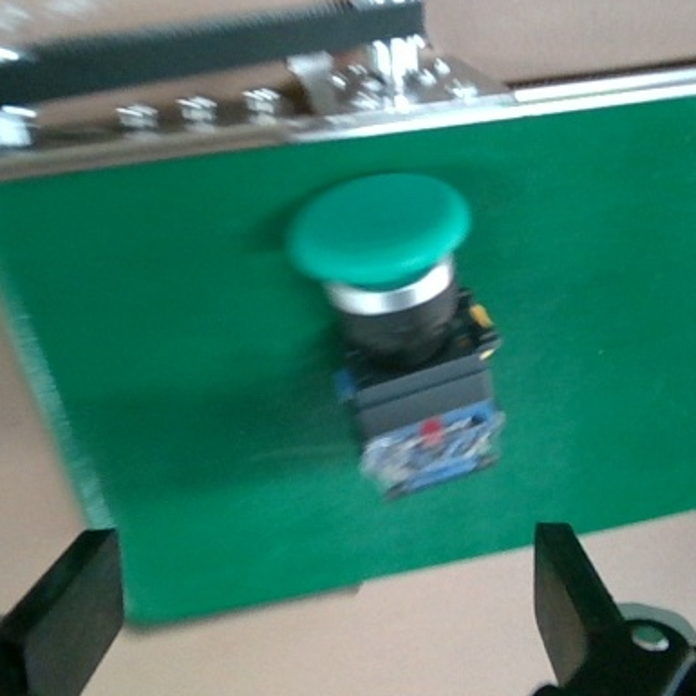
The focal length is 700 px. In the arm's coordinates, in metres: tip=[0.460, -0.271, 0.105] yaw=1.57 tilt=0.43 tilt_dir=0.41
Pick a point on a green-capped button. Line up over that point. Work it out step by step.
Green-capped button: at (373, 232)
Going straight down, the gripper lands at: (314, 434)
Offset right in the picture ≈ 0.017 m
Offset up in the picture ≈ 0.066 m
Picture right, in the arm's axes = (cos(yaw), sin(yaw)) = (cos(1.57), sin(1.57)) = (0.001, 1.000)
Picture up, in the arm's axes = (-sin(yaw), cos(yaw)) = (-1.000, 0.001)
Move = offset right × picture right + offset up × picture up = 0.017 × (0.001, 1.000) + 0.066 × (-1.000, 0.001) = (-0.066, 0.017) m
Goal = tip + move = (0.460, -0.271) + (-0.066, 0.017) = (0.394, -0.254) m
Length of the move = √((-0.066)² + 0.017²) = 0.068 m
Lined up before the move (within 0.02 m)? 0.068 ≥ 0.02, so no
